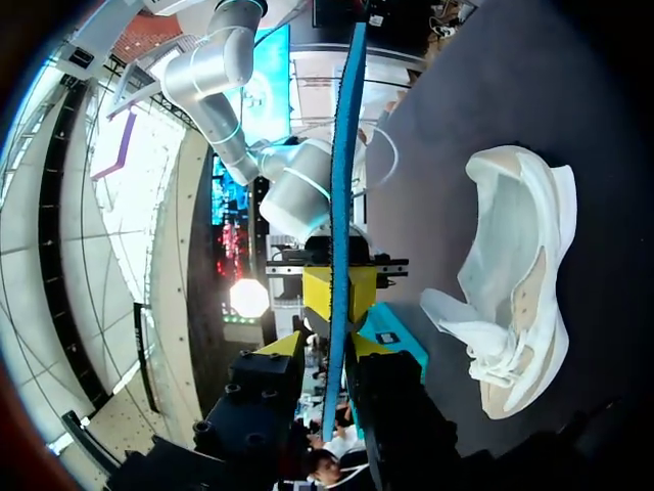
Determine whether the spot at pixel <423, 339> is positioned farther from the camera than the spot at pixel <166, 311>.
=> No
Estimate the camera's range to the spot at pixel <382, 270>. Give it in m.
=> 0.19m
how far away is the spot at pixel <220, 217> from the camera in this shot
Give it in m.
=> 6.01m
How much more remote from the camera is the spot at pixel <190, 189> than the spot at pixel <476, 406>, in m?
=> 5.03m
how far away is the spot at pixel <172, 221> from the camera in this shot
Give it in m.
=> 5.01m
